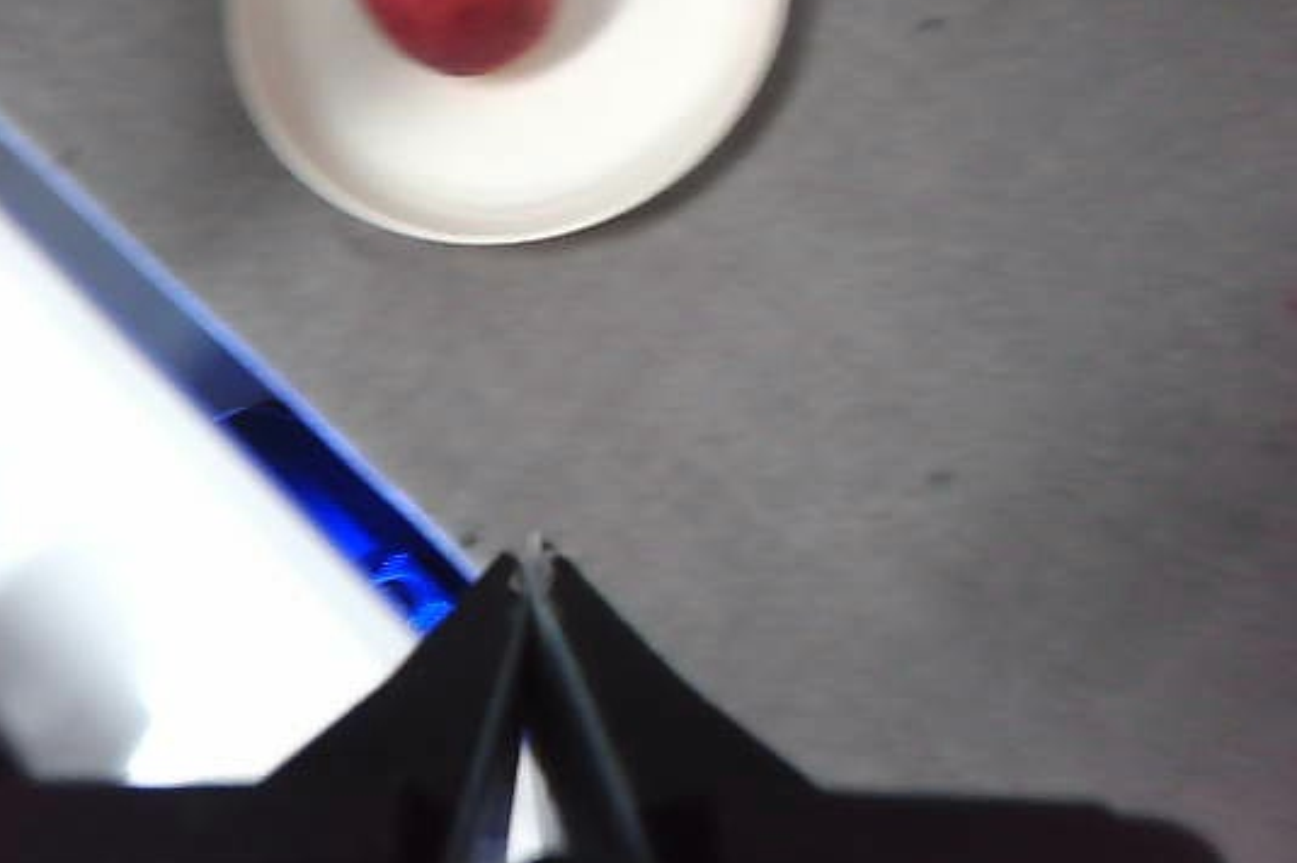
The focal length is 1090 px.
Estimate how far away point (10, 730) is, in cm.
38.6
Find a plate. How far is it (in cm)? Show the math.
Pixel: (553, 144)
Edges: (226, 15), (784, 15)
Size in pixels = 784 − 226 = 558 px
Real size ≈ 20.2 cm
Depth = focal length × real size / size in pixels = 1090 × 20.2 / 558 = 39.5 cm
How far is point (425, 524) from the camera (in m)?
0.39
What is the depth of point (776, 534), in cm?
37.3
